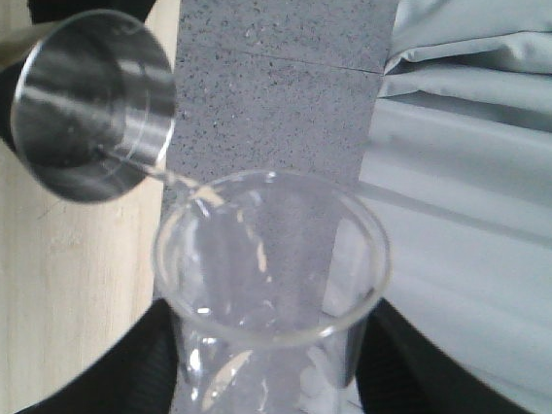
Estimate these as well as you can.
nearer item, pixel column 165, row 74 vs pixel column 447, row 38	pixel column 165, row 74
pixel column 155, row 232 camera range	321 millimeters
range delta pixel column 465, row 33 minus pixel column 297, row 30	85 millimeters
pixel column 297, row 30 → pixel column 165, row 74 length	302 millimeters
camera depth of pixel column 270, row 16	369 millimeters
depth to pixel column 293, row 367	114 millimeters
straight-line distance pixel column 447, row 38 to pixel column 465, row 33	18 millimeters
measured distance pixel column 293, row 367 to pixel column 155, row 232	225 millimeters
